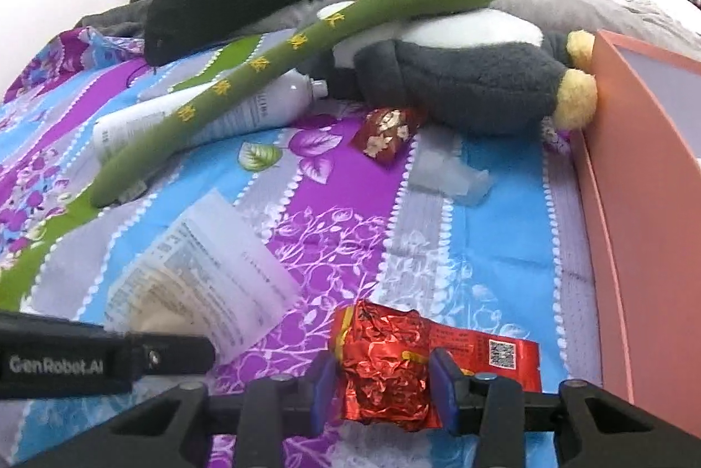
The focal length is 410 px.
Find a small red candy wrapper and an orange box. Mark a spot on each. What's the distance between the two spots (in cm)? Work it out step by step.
Small red candy wrapper: at (386, 130), depth ≈ 32.5 cm
Orange box: at (687, 333), depth ≈ 12.2 cm
Gap in the image plane ≈ 17.4 cm
Depth gap = 32.5 - 12.2 = 20.3 cm
Straight-line distance = √(gap in the image plane² + depth gap²) = √(17.4² + 20.3²) = 26.7 cm
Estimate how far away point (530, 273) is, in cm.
24.4
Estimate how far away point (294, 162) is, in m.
0.328
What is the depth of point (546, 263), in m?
0.251
